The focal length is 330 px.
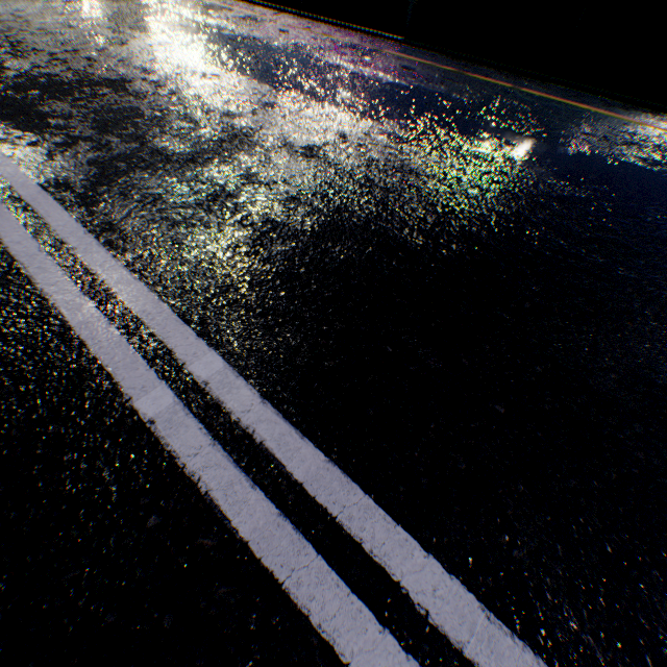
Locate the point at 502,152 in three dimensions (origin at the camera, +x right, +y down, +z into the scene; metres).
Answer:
(1.70, -1.82, 3.35)

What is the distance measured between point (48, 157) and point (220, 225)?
169 centimetres

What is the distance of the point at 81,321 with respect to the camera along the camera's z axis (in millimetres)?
1630

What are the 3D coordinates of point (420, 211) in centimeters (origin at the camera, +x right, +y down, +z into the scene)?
(66, -93, 252)

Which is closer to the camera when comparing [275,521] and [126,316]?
[275,521]

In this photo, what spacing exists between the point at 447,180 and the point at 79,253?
276cm

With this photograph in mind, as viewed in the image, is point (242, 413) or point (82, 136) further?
point (82, 136)

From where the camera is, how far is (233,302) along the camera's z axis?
1782 mm

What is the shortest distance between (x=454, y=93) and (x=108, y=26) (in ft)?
19.1

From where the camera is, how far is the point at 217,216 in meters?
2.28

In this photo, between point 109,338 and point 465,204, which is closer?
point 109,338

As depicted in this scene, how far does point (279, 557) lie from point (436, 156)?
3.39 metres

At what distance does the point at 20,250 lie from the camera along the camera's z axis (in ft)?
6.31

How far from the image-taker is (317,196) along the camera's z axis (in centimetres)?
255

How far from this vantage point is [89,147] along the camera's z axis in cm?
279

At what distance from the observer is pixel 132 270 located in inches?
74.2

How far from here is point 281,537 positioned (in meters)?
1.12

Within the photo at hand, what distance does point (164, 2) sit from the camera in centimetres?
740

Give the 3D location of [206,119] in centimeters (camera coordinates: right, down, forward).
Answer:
(-127, -215, 335)

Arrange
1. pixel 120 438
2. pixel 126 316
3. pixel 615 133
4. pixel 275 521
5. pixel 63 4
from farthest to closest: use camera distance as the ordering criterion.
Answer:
1. pixel 63 4
2. pixel 615 133
3. pixel 126 316
4. pixel 120 438
5. pixel 275 521

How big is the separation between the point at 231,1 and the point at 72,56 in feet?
19.6

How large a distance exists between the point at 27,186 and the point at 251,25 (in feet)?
21.2

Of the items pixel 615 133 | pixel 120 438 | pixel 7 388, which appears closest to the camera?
pixel 120 438
